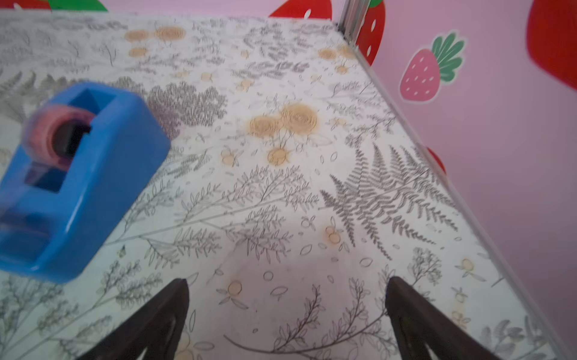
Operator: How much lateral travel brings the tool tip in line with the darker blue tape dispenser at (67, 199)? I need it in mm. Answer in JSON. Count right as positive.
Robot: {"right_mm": -125}
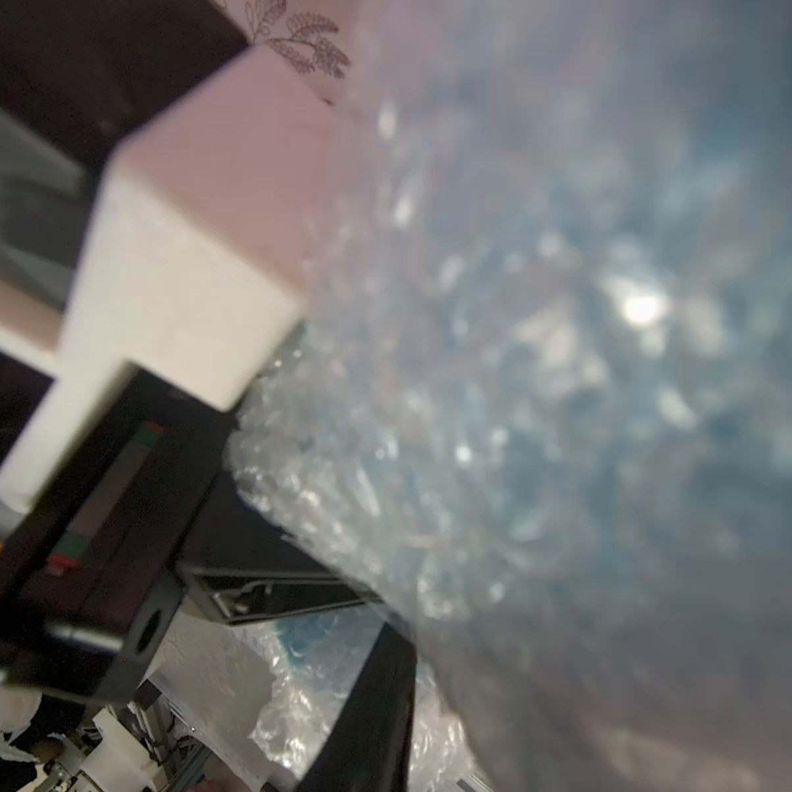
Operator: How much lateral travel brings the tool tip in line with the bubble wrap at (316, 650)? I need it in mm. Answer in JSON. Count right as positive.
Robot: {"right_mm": -44}
